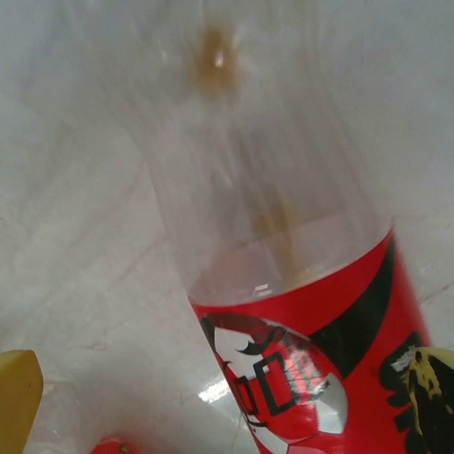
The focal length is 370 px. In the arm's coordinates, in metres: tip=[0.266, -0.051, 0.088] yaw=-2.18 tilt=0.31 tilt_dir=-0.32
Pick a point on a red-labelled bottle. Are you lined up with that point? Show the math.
Red-labelled bottle: at (270, 218)
Spot straight below the gripper: (238, 280)
Gap right in the image ≈ 0.014 m
Gap up in the image ≈ 0.028 m
Image right, in the arm's axes = (cos(yaw), sin(yaw)) = (cos(-2.18), sin(-2.18)) = (-0.572, -0.820)
Image up, in the arm's axes = (-sin(yaw), cos(yaw)) = (0.820, -0.572)
Move = gap right × image right + gap up × image up = 0.014 × (-0.572, -0.820) + 0.028 × (0.820, -0.572) = (0.015, -0.027) m
Target = tip + move = (0.266, -0.051) + (0.015, -0.027) = (0.281, -0.078) m
Distance to move = √(0.015² + (-0.027)²) = 0.031 m
Lined up (within 0.02 m)? 0.031 ≥ 0.02, so no
